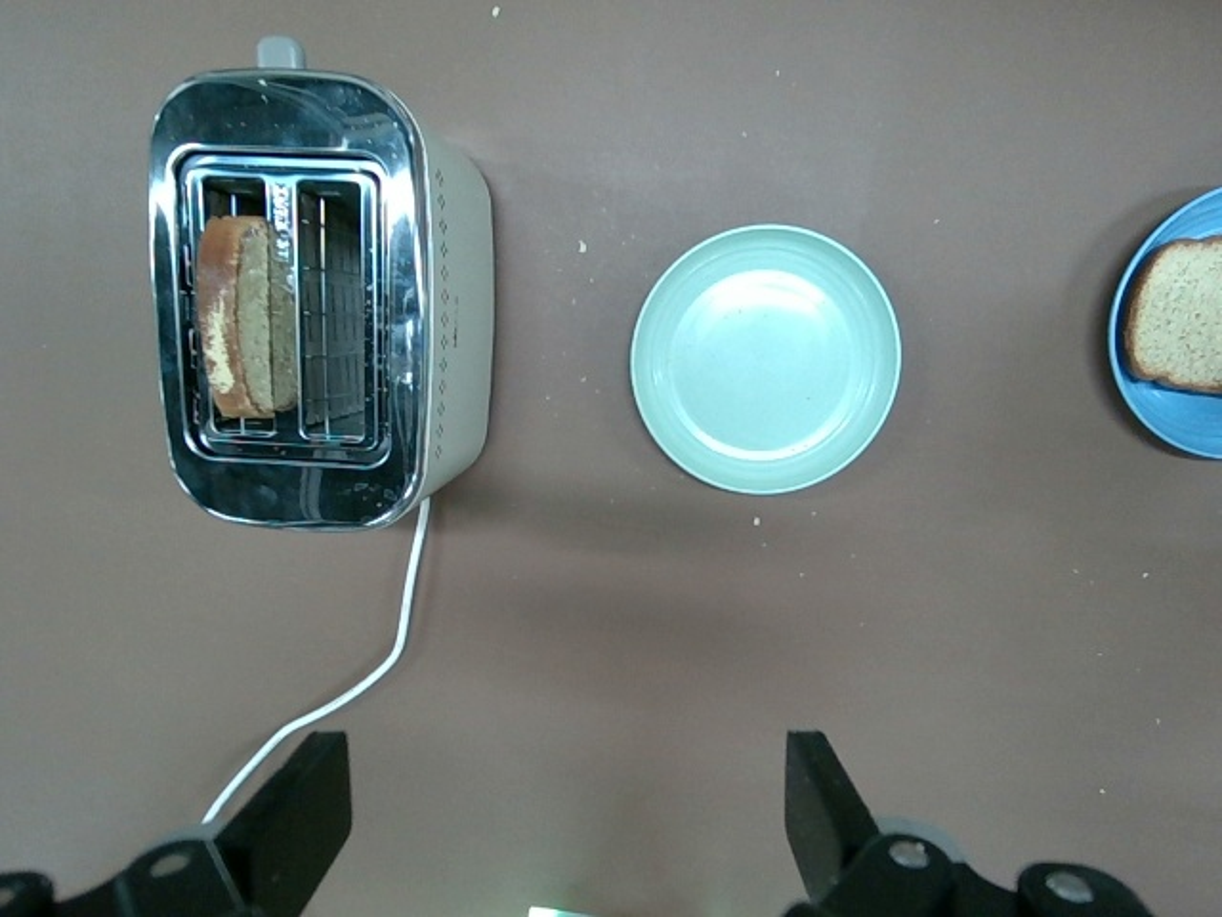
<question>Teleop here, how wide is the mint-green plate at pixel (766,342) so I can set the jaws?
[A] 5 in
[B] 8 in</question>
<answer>[B]</answer>
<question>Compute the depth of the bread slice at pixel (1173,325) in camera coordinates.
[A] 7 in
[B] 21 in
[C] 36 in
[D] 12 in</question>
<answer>[B]</answer>
